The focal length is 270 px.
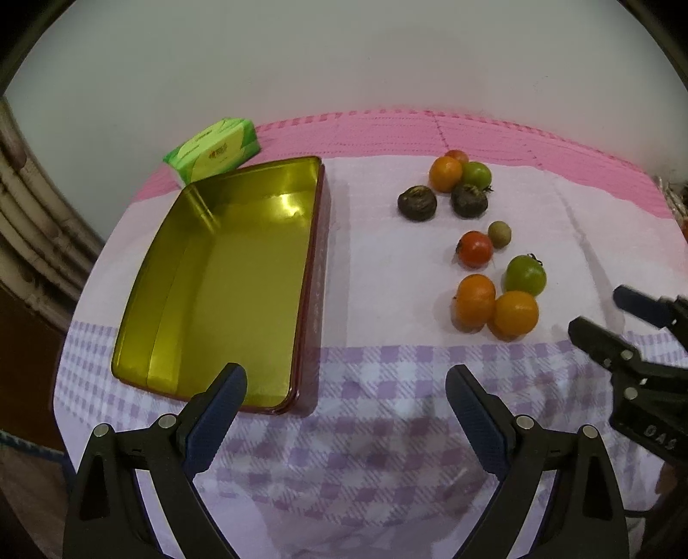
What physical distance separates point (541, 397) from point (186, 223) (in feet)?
1.287

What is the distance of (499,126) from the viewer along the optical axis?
1.109 ft

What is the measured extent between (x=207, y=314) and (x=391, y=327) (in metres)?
0.165

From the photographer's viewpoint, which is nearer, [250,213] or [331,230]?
[331,230]

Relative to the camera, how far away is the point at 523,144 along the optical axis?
308 millimetres

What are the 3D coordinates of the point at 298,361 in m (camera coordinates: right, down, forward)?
(-0.025, 0.039, 0.141)

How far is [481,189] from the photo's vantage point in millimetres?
229

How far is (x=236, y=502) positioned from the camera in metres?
0.136

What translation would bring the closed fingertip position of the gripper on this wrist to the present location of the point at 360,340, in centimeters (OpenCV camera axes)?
(1.2, 0.3, 6.2)

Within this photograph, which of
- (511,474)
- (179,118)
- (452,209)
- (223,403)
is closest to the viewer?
(511,474)

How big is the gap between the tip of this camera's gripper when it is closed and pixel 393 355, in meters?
0.064

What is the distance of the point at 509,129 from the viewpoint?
13.10 inches

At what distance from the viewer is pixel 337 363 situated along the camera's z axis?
0.186 metres

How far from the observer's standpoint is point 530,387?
15.2 centimetres

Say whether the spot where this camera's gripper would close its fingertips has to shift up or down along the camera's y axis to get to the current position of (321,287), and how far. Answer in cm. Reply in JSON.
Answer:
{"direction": "up", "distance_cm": 3.6}

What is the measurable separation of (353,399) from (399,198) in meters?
0.183

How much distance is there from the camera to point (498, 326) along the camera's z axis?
0.172m

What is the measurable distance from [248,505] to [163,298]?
0.700 feet

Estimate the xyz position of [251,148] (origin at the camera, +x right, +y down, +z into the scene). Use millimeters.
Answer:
(-142, -216, 346)

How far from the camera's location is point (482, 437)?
7.1 centimetres

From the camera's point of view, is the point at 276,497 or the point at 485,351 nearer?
the point at 276,497

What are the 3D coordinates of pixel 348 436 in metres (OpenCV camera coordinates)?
(0.002, 0.097, 0.157)

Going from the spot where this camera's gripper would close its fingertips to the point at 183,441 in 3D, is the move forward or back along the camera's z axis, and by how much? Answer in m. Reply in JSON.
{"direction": "back", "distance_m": 0.073}

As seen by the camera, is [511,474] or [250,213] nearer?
[511,474]

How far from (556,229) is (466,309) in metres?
0.180

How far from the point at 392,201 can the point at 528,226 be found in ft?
0.498

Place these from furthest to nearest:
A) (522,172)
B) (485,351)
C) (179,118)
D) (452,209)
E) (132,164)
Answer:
(132,164) > (179,118) > (522,172) > (452,209) > (485,351)
